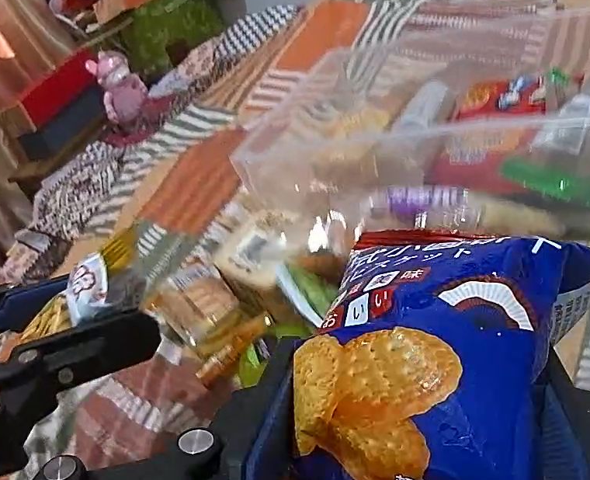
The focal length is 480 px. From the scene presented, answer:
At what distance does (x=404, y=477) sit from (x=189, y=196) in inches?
16.55

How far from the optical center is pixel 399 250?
12.2 centimetres

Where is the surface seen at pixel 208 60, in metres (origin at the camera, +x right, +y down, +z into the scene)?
(-0.250, -0.471, 1.220)

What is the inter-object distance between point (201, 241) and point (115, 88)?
0.908 meters

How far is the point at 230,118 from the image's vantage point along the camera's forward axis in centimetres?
68.7

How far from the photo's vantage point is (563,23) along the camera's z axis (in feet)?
0.886

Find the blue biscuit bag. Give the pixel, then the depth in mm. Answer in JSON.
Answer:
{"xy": [449, 402], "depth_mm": 75}

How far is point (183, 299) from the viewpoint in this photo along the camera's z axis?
11.25 inches

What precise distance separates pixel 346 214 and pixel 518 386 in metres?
0.151

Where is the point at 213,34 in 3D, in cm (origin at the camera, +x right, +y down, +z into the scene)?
(-36.2, -81.7, 181.6)

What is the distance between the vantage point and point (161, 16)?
1.580 m

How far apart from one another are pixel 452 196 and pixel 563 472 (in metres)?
0.185

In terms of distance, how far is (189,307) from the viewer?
0.274m

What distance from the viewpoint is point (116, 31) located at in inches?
62.17

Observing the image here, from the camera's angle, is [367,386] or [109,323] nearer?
[367,386]

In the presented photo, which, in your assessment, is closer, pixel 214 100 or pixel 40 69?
pixel 214 100

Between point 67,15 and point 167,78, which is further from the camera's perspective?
point 67,15

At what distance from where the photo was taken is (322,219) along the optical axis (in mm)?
228
